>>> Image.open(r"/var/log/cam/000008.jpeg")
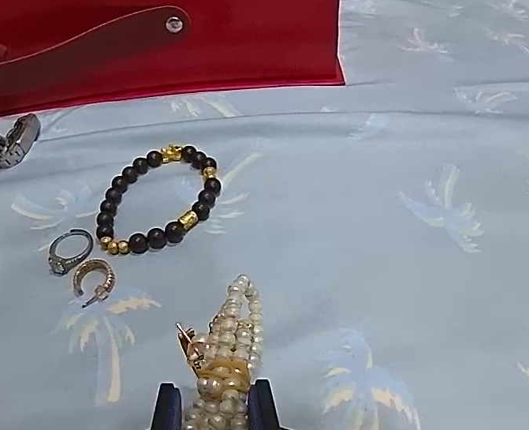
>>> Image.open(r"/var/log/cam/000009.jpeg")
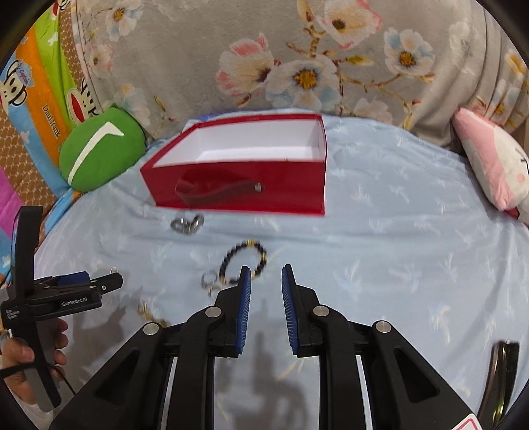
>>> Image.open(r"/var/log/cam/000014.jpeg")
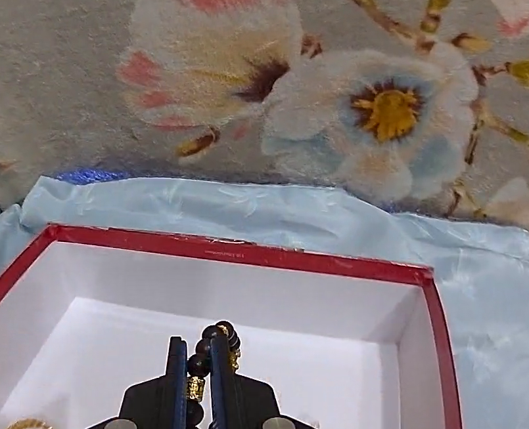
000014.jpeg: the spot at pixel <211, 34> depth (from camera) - 13.1 in
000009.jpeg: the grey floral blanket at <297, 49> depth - 15.3 in
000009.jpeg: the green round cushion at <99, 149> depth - 19.4 in
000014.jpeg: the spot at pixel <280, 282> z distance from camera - 12.5 in
